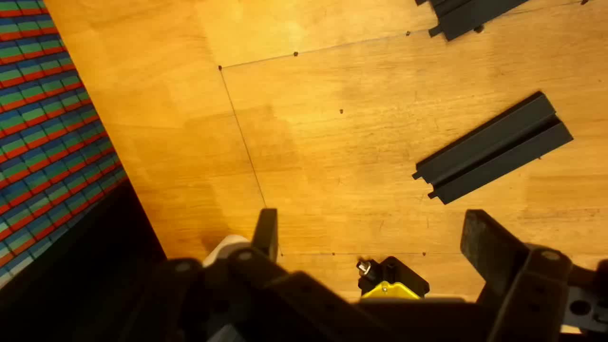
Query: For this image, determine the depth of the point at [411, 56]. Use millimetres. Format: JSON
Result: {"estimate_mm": 390}
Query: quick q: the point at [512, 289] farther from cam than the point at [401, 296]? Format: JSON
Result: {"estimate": false}
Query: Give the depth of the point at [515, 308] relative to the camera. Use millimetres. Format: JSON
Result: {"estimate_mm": 85}
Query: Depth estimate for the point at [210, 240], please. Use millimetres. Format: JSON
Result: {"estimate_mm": 606}
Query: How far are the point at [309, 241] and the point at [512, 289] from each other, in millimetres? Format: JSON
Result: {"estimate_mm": 469}
